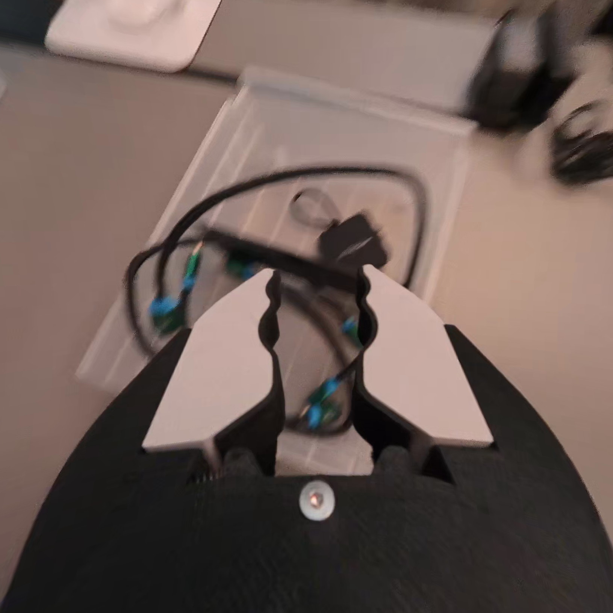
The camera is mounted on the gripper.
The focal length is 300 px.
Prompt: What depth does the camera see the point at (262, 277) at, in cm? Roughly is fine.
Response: 12

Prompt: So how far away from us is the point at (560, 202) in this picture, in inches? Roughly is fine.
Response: 13

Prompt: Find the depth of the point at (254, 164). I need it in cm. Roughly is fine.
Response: 33

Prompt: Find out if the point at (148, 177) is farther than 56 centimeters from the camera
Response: no

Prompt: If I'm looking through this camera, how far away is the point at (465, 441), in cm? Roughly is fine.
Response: 6

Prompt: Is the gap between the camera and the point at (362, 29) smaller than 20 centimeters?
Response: no

